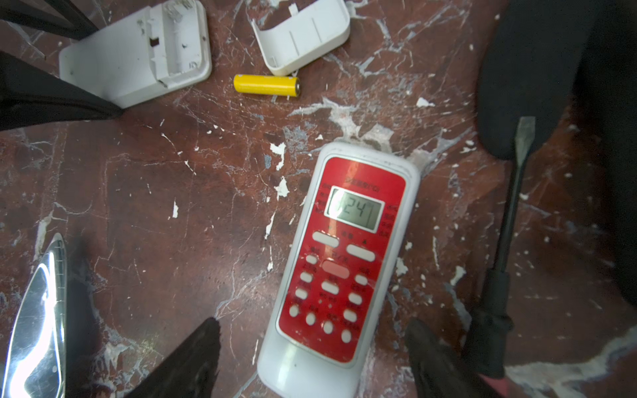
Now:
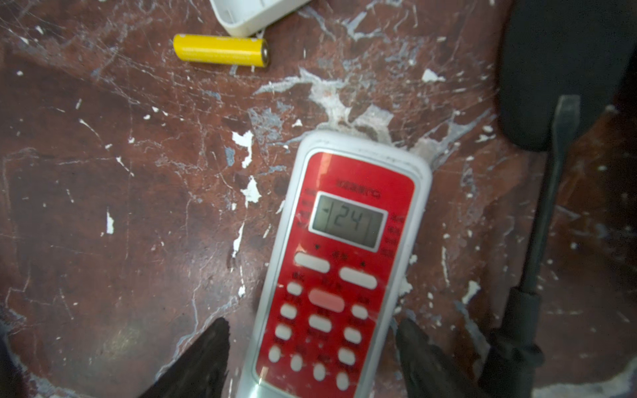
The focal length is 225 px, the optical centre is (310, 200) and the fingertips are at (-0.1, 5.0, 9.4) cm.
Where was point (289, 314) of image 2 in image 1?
[307, 279]
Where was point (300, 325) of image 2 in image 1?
[314, 288]
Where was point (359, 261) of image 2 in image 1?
[361, 239]
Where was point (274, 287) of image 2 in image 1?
[296, 257]
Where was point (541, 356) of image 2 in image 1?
[510, 322]
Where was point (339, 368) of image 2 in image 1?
[344, 325]
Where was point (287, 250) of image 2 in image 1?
[307, 229]
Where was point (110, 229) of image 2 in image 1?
[175, 214]
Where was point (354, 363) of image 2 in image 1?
[355, 321]
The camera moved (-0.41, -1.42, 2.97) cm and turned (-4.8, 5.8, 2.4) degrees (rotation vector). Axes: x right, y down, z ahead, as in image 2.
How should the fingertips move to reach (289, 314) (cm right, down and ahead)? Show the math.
In image 1: (307, 279)
Lens distortion: small
Corrected for the turn = (307, 279) rotated by (4.8, -5.8, -2.4) degrees = (287, 259)
Disparity in y = 259 − 314 = -55 px
Pixels from centre = 259 − 200 = 59 px
Depth = (focal length × move down − pixels from centre × move ahead) ÷ disparity = (225 × (-1.42) − 59 × 2.97) ÷ (-55) = (-319.5 − 175.23) ÷ (-55) = -494.73 ÷ (-55) = 9.0 cm
Right of the camera ≈ -0.8 cm
Down from the camera ≈ 4.3 cm
From the fingertips = (right, down, depth) − fingertips = (-0.8, 4.3, 9.0) − (-0.1, 5.0, 9.4) = (-0.7, -0.7, -0.4) cm
Between the fingers? yes
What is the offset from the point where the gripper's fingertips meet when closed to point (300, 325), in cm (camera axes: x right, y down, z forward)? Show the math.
In image 1: (314, 288)
Lens distortion: small
Corrected for the turn = (314, 288) rotated by (4.8, -5.8, -2.4) degrees = (295, 267)
Disparity in y = 267 − 325 = -58 px
Pixels from centre = 267 − 200 = 67 px
Depth = (focal length × move down − pixels from centre × move ahead) ÷ disparity = (225 × (-1.42) − 67 × 2.97) ÷ (-58) = (-319.5 − 198.99) ÷ (-58) = -518.49 ÷ (-58) = 8.9 cm
Right of the camera ≈ -0.4 cm
Down from the camera ≈ 4.7 cm
From the fingertips = (right, down, depth) − fingertips = (-0.4, 4.7, 8.9) − (-0.1, 5.0, 9.4) = (-0.3, -0.3, -0.5) cm
Between the fingers? yes
